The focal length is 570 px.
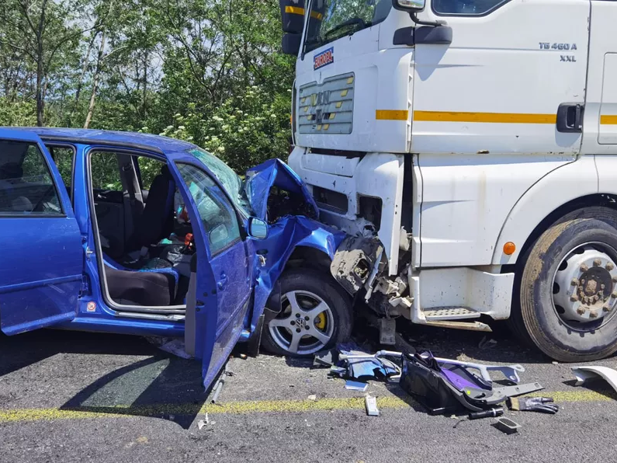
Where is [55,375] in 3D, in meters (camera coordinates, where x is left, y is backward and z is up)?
(1.81, -4.03, -1.03)

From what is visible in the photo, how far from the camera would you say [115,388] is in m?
3.88

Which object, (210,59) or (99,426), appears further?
(210,59)

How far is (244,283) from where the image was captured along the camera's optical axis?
3992mm

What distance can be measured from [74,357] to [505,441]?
10.3 feet

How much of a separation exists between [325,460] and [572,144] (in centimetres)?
297

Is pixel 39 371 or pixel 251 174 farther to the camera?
pixel 251 174

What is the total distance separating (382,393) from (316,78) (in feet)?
9.30

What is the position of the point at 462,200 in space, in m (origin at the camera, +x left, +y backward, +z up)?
(-1.14, -4.24, 0.23)

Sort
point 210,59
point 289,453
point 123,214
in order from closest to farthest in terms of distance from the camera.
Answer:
1. point 289,453
2. point 123,214
3. point 210,59

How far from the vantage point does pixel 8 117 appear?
13076mm

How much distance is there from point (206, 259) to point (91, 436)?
122 centimetres

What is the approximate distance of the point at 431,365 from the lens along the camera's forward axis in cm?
412

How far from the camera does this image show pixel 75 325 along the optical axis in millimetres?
4048

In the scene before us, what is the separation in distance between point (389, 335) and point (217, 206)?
171cm

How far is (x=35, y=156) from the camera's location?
4104 mm

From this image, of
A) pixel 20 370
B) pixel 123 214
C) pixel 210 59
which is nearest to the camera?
pixel 20 370

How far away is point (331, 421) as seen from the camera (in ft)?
11.9

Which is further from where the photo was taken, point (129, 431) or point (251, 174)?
point (251, 174)

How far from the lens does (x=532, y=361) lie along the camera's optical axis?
469cm

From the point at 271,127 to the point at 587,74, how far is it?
20.7ft

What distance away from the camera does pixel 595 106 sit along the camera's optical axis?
4365 mm

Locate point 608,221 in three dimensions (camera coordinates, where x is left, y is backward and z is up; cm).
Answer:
(-240, -460, 8)
